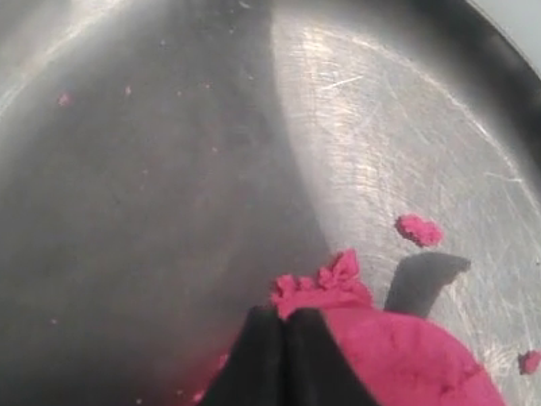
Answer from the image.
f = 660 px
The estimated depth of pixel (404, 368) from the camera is 14.8 centimetres.
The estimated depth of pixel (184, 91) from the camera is 16.8 centimetres.
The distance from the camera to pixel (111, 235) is 14.7 centimetres.
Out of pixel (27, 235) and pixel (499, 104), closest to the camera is pixel (27, 235).
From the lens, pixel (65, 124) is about 14.8 centimetres away.
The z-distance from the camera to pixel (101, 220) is 14.7 centimetres.
